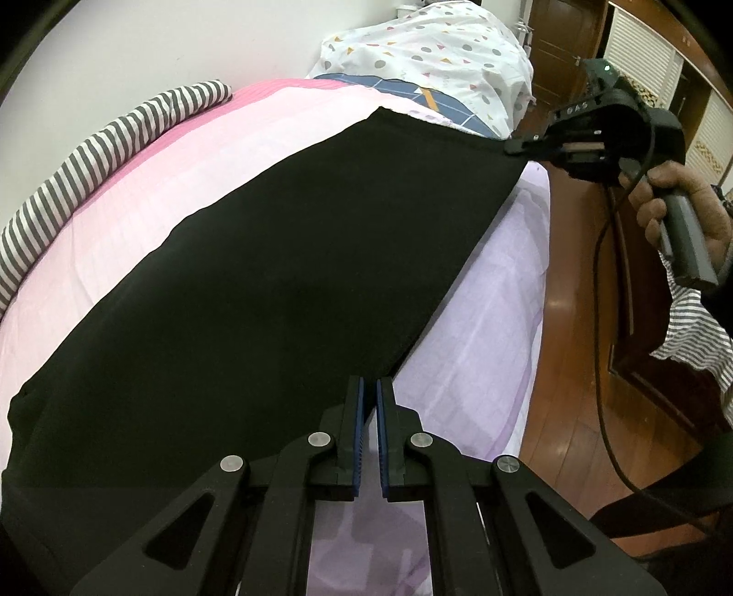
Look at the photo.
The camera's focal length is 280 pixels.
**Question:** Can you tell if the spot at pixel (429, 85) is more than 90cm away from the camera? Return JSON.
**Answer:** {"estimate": false}

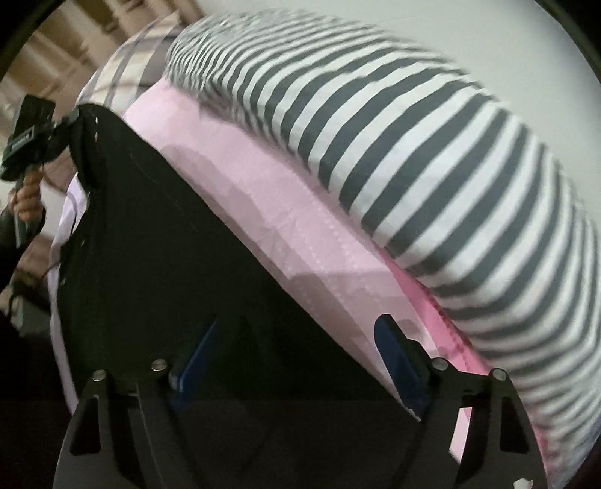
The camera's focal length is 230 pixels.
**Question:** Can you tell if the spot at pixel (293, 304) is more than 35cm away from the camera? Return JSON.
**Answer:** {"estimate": false}

